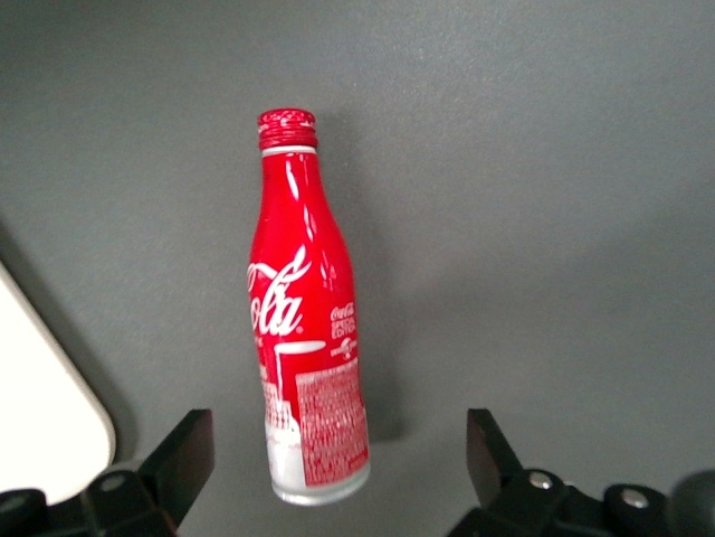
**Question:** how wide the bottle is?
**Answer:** 0.050 meters

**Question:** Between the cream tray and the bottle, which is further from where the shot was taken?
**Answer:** the cream tray

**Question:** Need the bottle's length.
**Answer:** 0.184 meters

